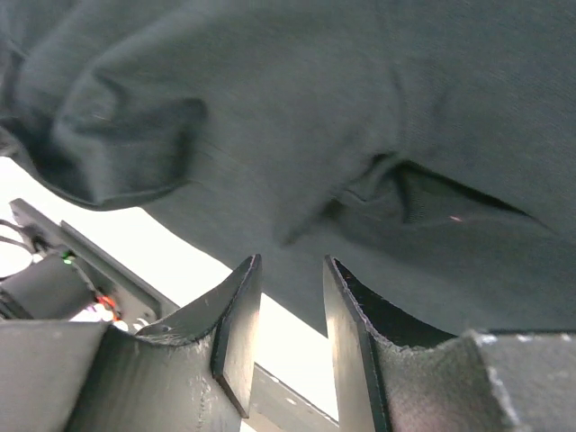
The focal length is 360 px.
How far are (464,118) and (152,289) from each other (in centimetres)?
28.6

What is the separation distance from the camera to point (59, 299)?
0.313m

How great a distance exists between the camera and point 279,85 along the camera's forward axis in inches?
5.49

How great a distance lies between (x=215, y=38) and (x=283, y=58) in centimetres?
2.9

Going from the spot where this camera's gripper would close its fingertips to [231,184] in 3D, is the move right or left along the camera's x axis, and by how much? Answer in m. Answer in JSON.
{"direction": "left", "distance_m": 0.032}

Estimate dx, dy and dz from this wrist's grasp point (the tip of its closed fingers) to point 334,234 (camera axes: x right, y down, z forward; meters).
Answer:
(0.020, -0.012, 0.019)

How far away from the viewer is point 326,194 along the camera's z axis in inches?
5.99

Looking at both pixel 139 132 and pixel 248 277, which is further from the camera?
pixel 139 132

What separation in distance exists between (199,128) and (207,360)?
0.130 m

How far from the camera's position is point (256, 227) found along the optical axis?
0.194 metres

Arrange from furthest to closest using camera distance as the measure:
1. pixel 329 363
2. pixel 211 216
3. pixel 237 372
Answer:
pixel 329 363, pixel 211 216, pixel 237 372

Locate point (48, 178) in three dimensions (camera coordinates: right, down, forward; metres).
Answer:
(-0.116, -0.020, 0.164)

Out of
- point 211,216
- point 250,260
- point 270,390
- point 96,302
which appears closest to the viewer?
point 250,260

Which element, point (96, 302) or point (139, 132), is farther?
point (96, 302)

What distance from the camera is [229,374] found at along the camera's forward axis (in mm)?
79

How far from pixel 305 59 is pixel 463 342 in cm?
11.8

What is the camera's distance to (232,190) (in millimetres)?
187

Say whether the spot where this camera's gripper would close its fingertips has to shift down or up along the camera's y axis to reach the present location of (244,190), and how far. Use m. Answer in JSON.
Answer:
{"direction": "up", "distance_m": 0.034}

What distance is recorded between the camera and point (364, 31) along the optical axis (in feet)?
0.382

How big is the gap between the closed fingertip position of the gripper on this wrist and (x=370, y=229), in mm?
38

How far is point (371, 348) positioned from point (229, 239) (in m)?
0.159

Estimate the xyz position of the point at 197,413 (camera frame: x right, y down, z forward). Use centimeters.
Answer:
(-1.8, 3.4, 6.3)

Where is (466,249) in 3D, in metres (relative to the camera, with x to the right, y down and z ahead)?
(0.067, 0.011, 0.138)

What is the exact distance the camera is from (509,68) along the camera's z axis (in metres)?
0.104

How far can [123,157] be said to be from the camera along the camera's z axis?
0.511 ft

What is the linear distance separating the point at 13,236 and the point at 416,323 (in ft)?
1.600
